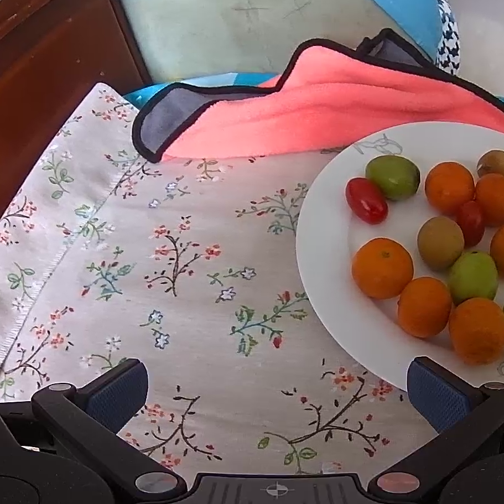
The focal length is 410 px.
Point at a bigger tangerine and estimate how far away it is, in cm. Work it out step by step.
Pixel: (383, 263)
Edges: (361, 289), (403, 247)
Size in pixels = sqrt((403 - 361)^2 + (289 - 247)^2) = 59 px
Physical size ≈ 3.1 cm
Depth = focal length * physical size / size in pixels = 410 * 3.1 / 59 = 21.5 cm
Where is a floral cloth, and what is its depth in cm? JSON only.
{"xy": [113, 256], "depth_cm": 27.6}
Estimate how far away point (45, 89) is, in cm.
29.4
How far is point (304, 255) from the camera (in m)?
0.233
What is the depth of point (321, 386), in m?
0.204
